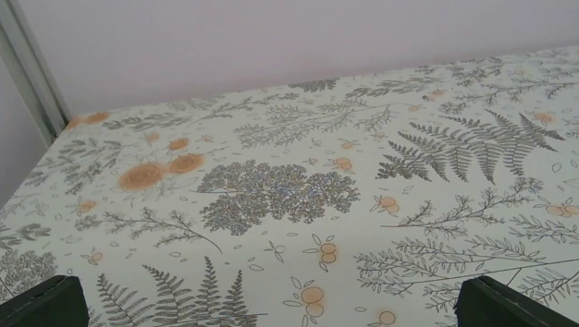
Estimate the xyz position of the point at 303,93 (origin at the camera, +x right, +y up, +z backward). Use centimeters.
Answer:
(1.5, 7.9, -45.1)

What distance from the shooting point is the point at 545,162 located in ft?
1.023

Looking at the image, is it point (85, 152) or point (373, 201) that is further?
point (85, 152)

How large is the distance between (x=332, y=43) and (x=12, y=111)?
366 millimetres

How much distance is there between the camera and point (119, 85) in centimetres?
47.4

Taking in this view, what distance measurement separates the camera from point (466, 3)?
44.4cm

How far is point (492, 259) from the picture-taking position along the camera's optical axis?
0.802ft

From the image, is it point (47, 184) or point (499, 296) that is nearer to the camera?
point (499, 296)

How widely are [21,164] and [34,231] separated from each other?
15.5cm

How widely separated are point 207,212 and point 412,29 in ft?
1.038

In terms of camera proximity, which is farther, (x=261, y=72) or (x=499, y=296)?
(x=261, y=72)

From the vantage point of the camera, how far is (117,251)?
281 millimetres

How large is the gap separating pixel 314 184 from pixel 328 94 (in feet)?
0.513

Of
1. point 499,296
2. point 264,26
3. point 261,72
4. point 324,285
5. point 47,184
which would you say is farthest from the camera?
point 261,72

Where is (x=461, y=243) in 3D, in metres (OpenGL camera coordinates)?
(0.106, -0.050, -0.256)

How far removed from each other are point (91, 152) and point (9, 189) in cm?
9.5

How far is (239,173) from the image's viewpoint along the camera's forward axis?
34.2 centimetres

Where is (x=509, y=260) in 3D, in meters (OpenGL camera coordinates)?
(0.128, -0.057, -0.242)

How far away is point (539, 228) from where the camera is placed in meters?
0.260

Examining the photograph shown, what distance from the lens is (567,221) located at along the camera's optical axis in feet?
0.862

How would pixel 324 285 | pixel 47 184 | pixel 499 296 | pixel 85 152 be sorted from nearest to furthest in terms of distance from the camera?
pixel 499 296 < pixel 324 285 < pixel 47 184 < pixel 85 152

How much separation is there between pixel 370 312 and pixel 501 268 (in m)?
0.082

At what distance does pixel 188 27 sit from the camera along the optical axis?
1.439 feet
